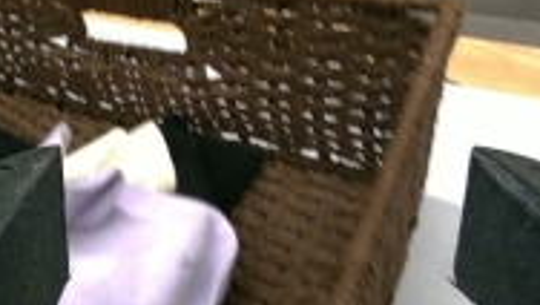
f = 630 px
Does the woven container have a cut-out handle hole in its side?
Yes, it does.

Check whether the surface at <41, 61> lies at a greater depth than the surface at <38, 289>. Yes or no?
yes

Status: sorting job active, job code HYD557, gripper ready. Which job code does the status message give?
The job code is HYD557.

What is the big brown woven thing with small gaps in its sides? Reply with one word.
Basket

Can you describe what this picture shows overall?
A close, slightly blurry view looks into a brown woven basket holding pale purple, cream and black items that look like fabric. Dark gripper fingers show at the left and right edges, and a white surface is visible beside the basket.

From this vantage point, how far off is the surface at <251, 220>?
13.9 inches or so.

Please tell me the depth of the lilac cloth at <153, 263> as seen from the camera.
Looks like 10.9 inches.

